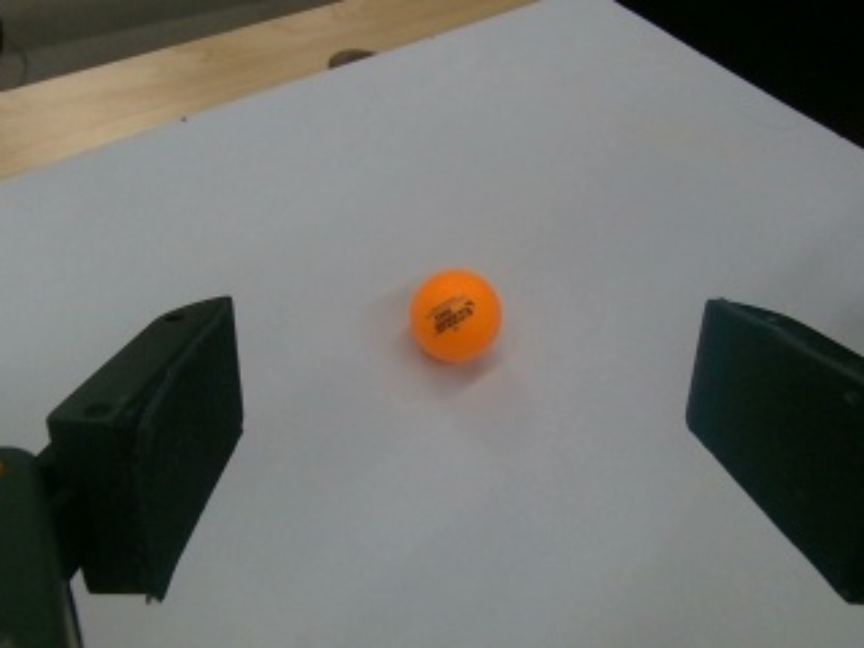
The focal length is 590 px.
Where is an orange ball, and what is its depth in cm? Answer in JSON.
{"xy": [454, 311], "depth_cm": 24.1}
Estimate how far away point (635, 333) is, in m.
0.297
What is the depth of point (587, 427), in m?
0.260
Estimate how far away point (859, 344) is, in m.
0.317
